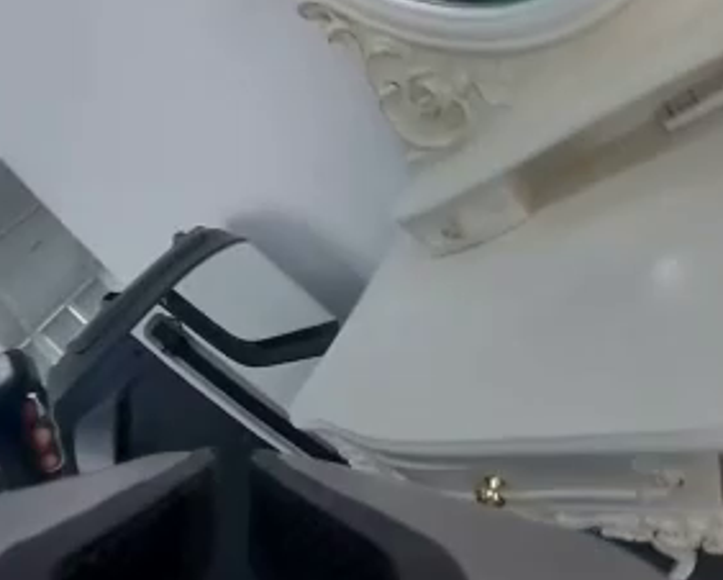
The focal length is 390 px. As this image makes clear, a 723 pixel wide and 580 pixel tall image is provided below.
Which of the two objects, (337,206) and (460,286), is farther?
(337,206)

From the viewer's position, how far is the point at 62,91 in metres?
0.879

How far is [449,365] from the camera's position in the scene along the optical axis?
0.425m

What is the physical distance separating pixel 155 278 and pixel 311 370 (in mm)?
356

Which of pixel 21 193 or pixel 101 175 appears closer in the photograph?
pixel 101 175

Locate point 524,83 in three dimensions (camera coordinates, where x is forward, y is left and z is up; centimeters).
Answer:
(47.8, -22.5, 25.9)

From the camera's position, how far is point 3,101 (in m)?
1.058

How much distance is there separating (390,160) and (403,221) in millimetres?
176

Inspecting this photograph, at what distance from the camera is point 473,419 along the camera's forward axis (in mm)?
349

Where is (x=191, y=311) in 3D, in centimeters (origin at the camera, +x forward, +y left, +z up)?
(63.5, 29.7, -4.2)

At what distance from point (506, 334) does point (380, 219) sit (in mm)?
462

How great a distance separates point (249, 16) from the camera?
567mm

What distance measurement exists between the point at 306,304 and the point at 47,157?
143.0 cm

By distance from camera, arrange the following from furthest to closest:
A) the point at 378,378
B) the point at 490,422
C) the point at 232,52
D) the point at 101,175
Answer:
the point at 101,175 → the point at 232,52 → the point at 378,378 → the point at 490,422

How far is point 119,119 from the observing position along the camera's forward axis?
0.890m

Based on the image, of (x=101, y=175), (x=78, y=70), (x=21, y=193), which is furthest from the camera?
(x=21, y=193)

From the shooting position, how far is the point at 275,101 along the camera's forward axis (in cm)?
68.9

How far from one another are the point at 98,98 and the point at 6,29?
1.618 ft

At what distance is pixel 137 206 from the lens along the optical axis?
1.207m

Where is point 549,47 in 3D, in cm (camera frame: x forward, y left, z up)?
(43.0, -24.7, 28.4)

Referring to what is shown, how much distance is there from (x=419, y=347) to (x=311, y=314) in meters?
0.400

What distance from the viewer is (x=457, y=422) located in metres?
0.357

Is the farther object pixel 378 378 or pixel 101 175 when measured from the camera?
pixel 101 175
